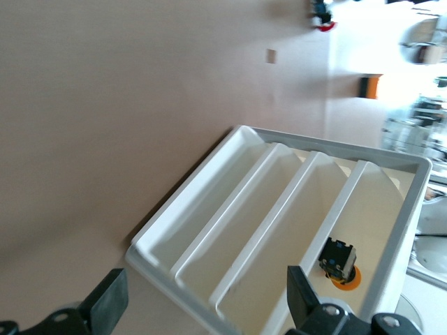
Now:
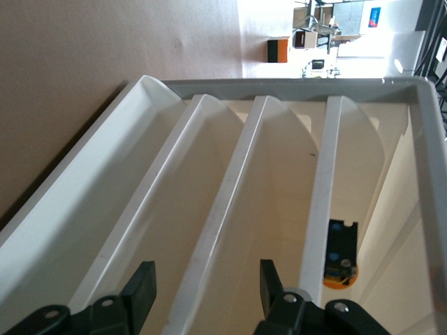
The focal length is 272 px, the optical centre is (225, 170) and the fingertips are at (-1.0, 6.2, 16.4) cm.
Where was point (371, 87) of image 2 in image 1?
[391, 159]
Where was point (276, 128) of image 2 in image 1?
[324, 171]
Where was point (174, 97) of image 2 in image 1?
[260, 140]
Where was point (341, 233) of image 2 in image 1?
[341, 249]
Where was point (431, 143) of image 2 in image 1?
[404, 208]
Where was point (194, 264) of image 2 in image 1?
[249, 244]
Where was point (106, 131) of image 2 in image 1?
[215, 159]
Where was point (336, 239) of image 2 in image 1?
[336, 252]
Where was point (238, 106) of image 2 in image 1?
[300, 153]
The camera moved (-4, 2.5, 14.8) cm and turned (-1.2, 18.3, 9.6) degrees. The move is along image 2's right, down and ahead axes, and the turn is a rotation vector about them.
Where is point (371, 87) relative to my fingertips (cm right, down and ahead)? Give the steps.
In image 1: (391, 159)
Lens distortion: small
Corrected for the turn = (391, 159) rotated by (1.2, -18.3, -9.6) degrees = (285, 137)
Shift in x = 285 - 371 = -86 px
Pixels from centre = 285 - 225 = 60 px
Depth = (focal length * move right - pixels from centre * move ahead) / shift = (272 * (-4) - 60 * 14.8) / (-86) = (-1088 - 888) / (-86) = -1976 / (-86) = 23.0 cm
Right of the camera: about 12.5 cm
Down from the camera: about -7.1 cm
Offset = (right, down, depth) - fingertips = (12.5, -7.1, 23.0) - (-1.0, 6.2, 16.4) = (13.5, -13.3, 6.6) cm
Between the fingers? no
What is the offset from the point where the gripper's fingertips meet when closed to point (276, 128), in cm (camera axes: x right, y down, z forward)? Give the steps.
In image 1: (324, 171)
Lens distortion: small
Corrected for the turn = (324, 171) rotated by (1.2, -18.3, -9.6) degrees = (232, 157)
Shift in x = 232 - 276 = -44 px
Pixels from centre = 232 - 225 = 7 px
Depth = (focal length * move right - pixels from centre * move ahead) / shift = (272 * (-4) - 7 * 14.8) / (-44) = (-1088 - 103.6) / (-44) = -1191.6 / (-44) = 27.1 cm
Right of the camera = (x - centre x) * depth / focal length = (276 - 225) * 27.1 / 272 = 5.1 cm
Down from the camera = (y - centre y) * depth / focal length = (128 - 170) * 27.1 / 272 = -4.2 cm
Offset = (right, down, depth) - fingertips = (5.1, -4.2, 27.1) - (-1.0, 6.2, 16.4) = (6.1, -10.4, 10.7) cm
Between the fingers? no
